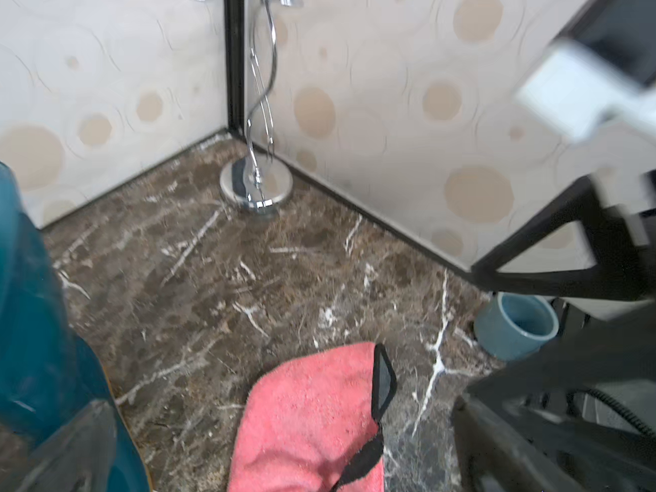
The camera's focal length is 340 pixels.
(1) Please report the distance between the lens and the spot at pixel (x=507, y=106). (in centimeters)
Solution: Close to 50.4 cm.
(2) From where this photo was taken, how far away is the spot at pixel (x=245, y=267) (centimeters)?
Solution: 53.8 cm or so.
(3) What distance separates the spot at pixel (x=406, y=288) from the camera (centimeters)?
Solution: About 57.4 cm from the camera.
(4) Work out how far the spot at pixel (x=619, y=243) is from the camera's viewpoint. (in centimeters)
Solution: I'd estimate 19.7 cm.
(5) how far past the spot at pixel (x=511, y=382) is the spot at pixel (x=178, y=215), depth-wise
(in centimeters)
Solution: About 43.7 cm.
(6) camera to the spot at pixel (x=325, y=324) distance pls
(in centimeters)
Solution: Estimated at 50.8 cm.
(7) How long would a straight line from the spot at pixel (x=406, y=288) to the spot at pixel (x=619, y=243) be (centimeters)?
Solution: My estimate is 38.4 cm.
